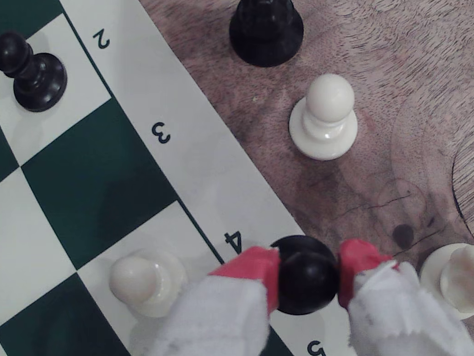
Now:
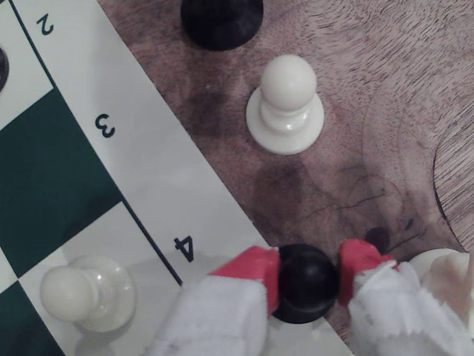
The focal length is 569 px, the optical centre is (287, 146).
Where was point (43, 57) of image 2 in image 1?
[100, 69]
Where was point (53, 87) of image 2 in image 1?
[111, 97]
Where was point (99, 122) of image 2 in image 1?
[156, 129]
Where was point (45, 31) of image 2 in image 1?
[101, 45]
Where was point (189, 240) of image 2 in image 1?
[237, 235]
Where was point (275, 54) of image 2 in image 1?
[314, 71]
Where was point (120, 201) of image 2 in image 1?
[175, 200]
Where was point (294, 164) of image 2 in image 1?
[331, 169]
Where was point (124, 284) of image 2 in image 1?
[179, 274]
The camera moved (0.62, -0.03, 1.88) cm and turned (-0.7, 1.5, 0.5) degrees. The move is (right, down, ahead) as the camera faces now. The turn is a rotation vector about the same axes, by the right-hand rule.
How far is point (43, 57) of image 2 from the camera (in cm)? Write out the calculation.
Match in image 1: (100, 69)
Lens distortion: too large to triangulate
Depth: about 14.1 cm
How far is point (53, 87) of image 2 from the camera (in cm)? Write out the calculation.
Match in image 1: (111, 97)
Lens distortion: too large to triangulate
Depth: about 13.9 cm
